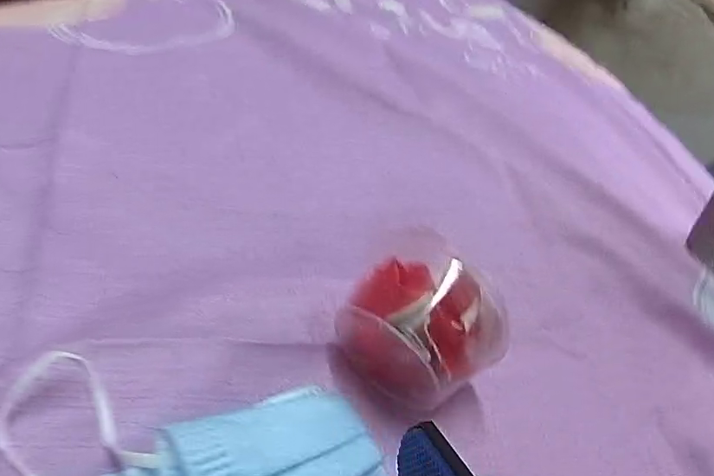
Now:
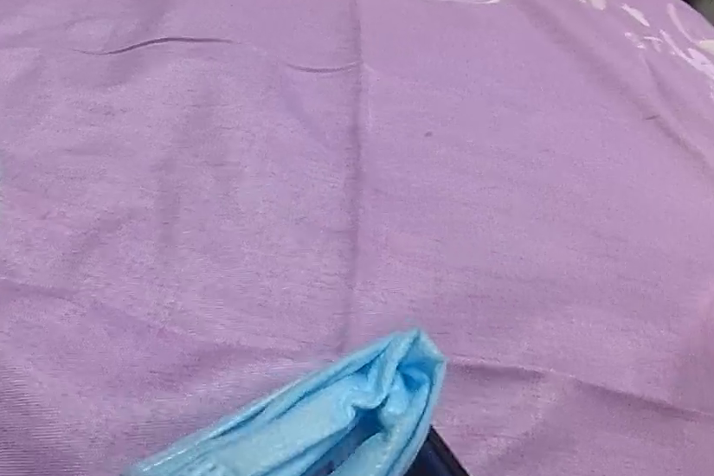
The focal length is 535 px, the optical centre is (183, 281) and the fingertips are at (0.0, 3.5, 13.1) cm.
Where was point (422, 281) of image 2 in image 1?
[88, 292]
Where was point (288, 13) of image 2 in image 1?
[10, 100]
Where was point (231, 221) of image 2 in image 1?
out of view
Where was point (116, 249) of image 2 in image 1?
out of view
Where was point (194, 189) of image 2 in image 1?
out of view
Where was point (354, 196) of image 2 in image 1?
[36, 241]
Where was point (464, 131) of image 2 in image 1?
[148, 164]
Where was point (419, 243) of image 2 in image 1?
[89, 264]
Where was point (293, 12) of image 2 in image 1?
[15, 98]
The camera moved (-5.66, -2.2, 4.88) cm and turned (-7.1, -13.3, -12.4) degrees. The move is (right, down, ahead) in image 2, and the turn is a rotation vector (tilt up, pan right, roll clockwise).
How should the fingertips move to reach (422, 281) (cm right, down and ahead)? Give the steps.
In image 1: (88, 292)
Lens distortion: too large to triangulate
Depth by eye ≈ 14.3 cm
Right of the camera ≈ 6.9 cm
Down from the camera ≈ 0.0 cm
From the fingertips = (right, down, depth) − fingertips = (6.9, 0.0, 14.3) − (0.0, 3.5, 13.1) = (6.9, -3.5, 1.2) cm
Between the fingers? no
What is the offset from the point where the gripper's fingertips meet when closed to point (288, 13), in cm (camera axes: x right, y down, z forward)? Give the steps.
In image 1: (10, 100)
Lens distortion: too large to triangulate
Depth by eye ≈ 23.4 cm
Right of the camera ≈ 5.1 cm
Down from the camera ≈ -13.1 cm
From the fingertips = (right, down, depth) − fingertips = (5.1, -13.1, 23.4) − (0.0, 3.5, 13.1) = (5.1, -16.6, 10.3) cm
Between the fingers? no
